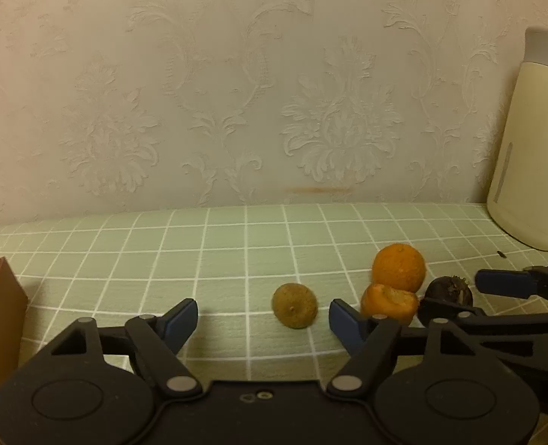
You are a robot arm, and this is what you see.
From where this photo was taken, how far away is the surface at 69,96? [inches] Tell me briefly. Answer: The surface at 69,96 has a depth from the camera of 9.0 inches.
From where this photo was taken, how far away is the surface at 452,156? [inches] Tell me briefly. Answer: The surface at 452,156 has a depth from the camera of 12.2 inches.
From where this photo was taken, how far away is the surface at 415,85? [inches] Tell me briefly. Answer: The surface at 415,85 has a depth from the camera of 10.3 inches.
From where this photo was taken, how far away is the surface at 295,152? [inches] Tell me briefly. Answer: The surface at 295,152 has a depth from the camera of 11.7 inches.
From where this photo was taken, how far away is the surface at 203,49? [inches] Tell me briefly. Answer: The surface at 203,49 has a depth from the camera of 9.1 inches.
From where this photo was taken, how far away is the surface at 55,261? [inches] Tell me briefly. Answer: The surface at 55,261 has a depth from the camera of 8.1 inches.
